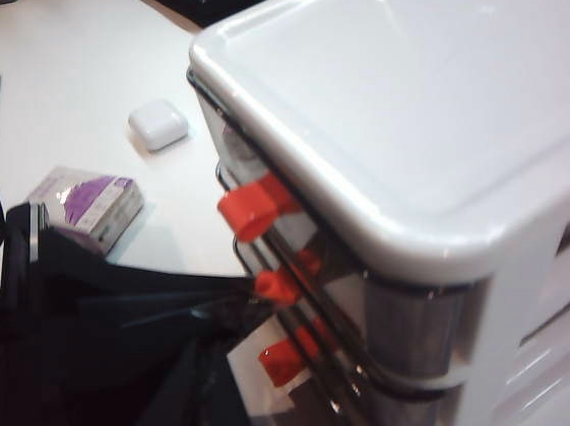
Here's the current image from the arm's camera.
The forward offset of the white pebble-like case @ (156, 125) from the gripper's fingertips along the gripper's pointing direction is 29.3 centimeters.
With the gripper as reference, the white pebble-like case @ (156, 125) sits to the left.
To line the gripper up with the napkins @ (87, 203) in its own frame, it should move 10.7 centimeters to the left and 9.8 centimeters down.
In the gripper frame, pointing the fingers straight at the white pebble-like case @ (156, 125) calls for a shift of 7.6 centimeters to the left and 8.1 centimeters down.
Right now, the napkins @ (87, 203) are 24.6 centimeters from the gripper tips.
